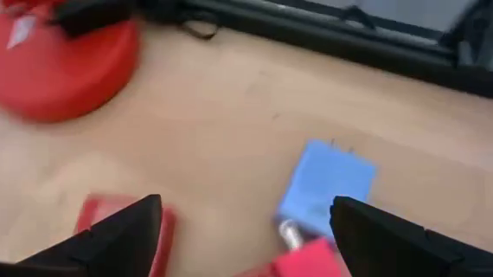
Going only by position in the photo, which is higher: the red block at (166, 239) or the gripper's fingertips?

The gripper's fingertips.

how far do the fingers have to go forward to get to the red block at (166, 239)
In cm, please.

5.6cm.

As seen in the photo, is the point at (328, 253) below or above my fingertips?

Below.

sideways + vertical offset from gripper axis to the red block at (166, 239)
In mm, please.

Left 44mm and down 58mm.

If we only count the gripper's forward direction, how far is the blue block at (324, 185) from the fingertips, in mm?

54mm.

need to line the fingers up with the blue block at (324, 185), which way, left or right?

Right.

